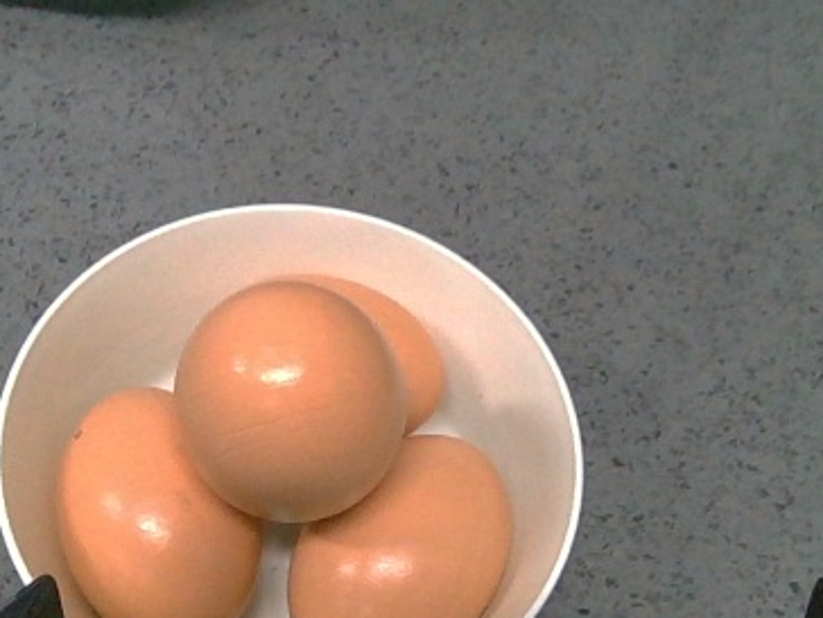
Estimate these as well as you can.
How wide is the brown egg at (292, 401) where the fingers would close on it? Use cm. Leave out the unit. 4.0
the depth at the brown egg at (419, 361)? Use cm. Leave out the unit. 20.9
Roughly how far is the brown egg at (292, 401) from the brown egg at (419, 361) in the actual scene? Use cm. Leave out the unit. 6.2
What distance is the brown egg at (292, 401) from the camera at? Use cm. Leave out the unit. 15.4
